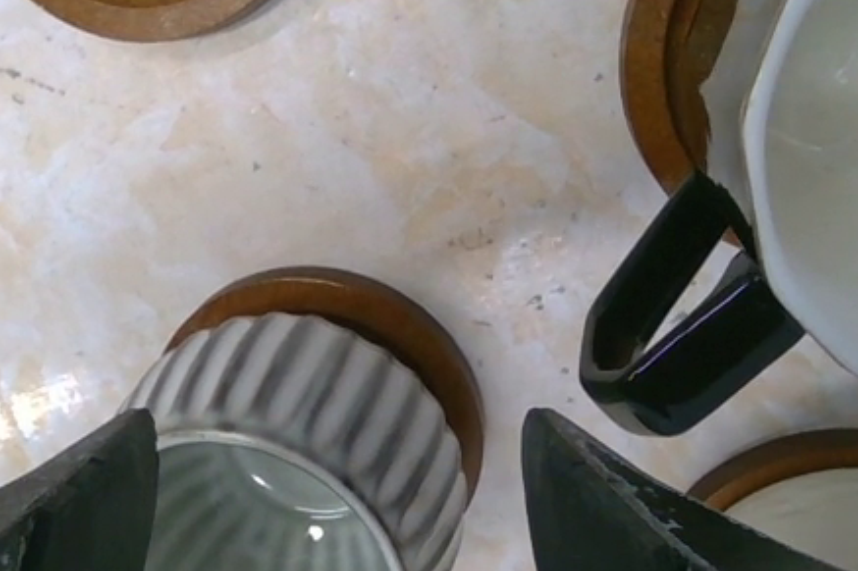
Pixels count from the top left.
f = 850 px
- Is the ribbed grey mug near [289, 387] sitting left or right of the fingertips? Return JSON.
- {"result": "left"}
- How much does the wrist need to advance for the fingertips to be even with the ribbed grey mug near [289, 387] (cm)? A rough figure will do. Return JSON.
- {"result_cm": 4}
